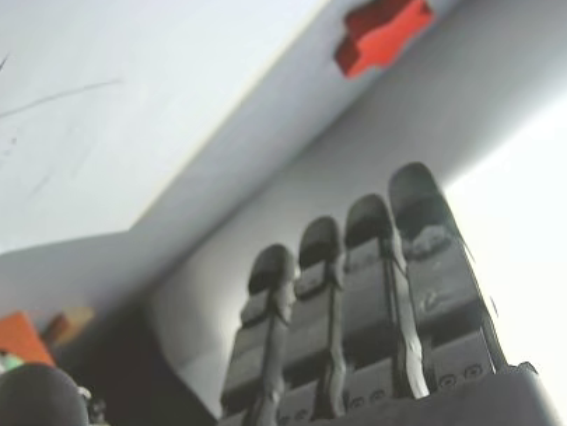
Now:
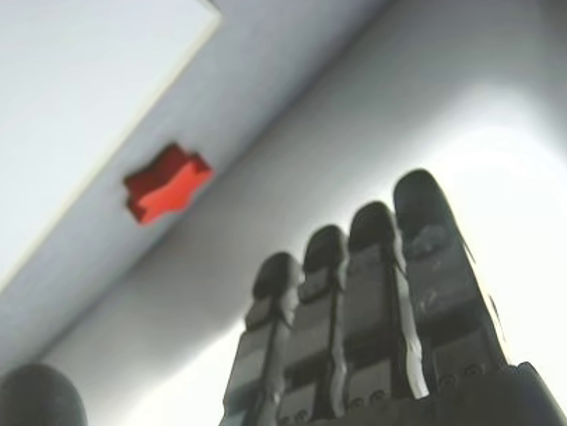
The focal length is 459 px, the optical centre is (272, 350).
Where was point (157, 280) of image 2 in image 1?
[331, 162]
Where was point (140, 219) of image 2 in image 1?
[346, 71]
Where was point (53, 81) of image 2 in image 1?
out of view
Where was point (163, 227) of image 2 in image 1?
[349, 98]
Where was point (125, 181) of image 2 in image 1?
[346, 18]
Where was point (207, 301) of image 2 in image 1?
[384, 185]
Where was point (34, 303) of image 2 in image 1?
[222, 168]
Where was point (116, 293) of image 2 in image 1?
[285, 176]
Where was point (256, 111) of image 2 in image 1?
out of view
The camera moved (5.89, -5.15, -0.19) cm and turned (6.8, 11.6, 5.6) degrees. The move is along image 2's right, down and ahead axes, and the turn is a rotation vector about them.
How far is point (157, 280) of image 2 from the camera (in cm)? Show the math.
Match in image 1: (331, 162)
Lens distortion: small
Corrected for the turn = (331, 162) rotated by (-6.8, -11.6, -5.6) degrees = (222, 223)
Parallax in x = 222 - 157 = 65 px
Pixels from centre = 222 - 272 = -50 px
Depth = (focal length * move right - pixels from centre * move ahead) / parallax = (459 * 5.89 - (-50) * (-0.19)) / 65 = (2703.51 - 9.5) / 65 = 2694.01 / 65 = 41.4 cm
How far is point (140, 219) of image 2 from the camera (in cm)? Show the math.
Match in image 1: (346, 71)
Lens distortion: small
Corrected for the turn = (346, 71) rotated by (-6.8, -11.6, -5.6) degrees = (228, 141)
Parallax in x = 228 - 140 = 88 px
Pixels from centre = 228 - 272 = -44 px
Depth = (focal length * move right - pixels from centre * move ahead) / parallax = (459 * 5.89 - (-44) * (-0.19)) / 88 = (2703.51 - 8.36) / 88 = 2695.15 / 88 = 30.6 cm
